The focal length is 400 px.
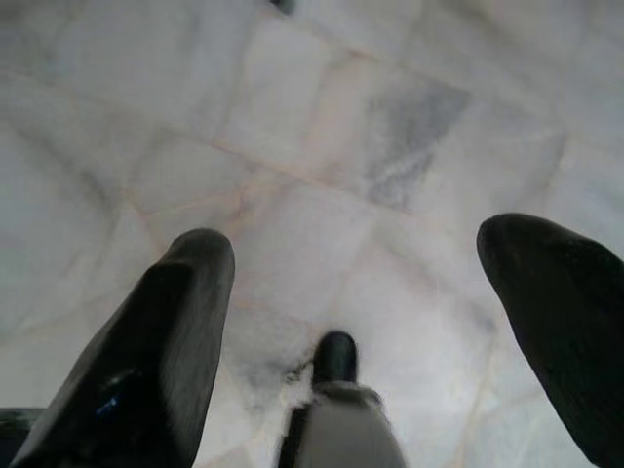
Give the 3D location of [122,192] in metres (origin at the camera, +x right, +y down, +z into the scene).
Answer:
(-0.328, -0.066, 0.684)

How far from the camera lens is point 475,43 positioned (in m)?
0.720

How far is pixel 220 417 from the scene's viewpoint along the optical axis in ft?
2.045

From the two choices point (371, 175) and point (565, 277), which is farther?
point (371, 175)

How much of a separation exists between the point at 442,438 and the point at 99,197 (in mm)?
687

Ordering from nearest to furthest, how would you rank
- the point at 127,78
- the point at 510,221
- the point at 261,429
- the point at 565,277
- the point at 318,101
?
1. the point at 565,277
2. the point at 510,221
3. the point at 261,429
4. the point at 318,101
5. the point at 127,78

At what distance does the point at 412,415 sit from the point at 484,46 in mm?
651

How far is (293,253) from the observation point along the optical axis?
65.1 centimetres

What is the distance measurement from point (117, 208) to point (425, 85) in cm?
57.0

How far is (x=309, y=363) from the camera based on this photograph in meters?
0.629

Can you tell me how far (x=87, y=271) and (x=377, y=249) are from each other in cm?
48.4

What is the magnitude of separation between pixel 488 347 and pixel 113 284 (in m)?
0.615

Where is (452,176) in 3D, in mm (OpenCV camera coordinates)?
(234, -90, 663)

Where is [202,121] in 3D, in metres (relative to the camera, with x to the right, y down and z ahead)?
(-0.193, -0.191, 0.694)

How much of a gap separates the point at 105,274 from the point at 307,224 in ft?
1.131

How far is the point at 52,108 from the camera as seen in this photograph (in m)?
0.800

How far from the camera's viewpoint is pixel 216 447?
61.9 cm

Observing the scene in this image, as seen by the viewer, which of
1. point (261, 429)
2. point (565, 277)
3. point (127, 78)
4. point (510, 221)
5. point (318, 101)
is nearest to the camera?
point (565, 277)

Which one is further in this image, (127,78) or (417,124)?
(127,78)

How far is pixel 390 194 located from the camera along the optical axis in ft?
2.167

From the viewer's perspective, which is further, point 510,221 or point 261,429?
point 261,429

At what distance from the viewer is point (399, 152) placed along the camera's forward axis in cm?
66.9

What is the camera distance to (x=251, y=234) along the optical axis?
657 millimetres
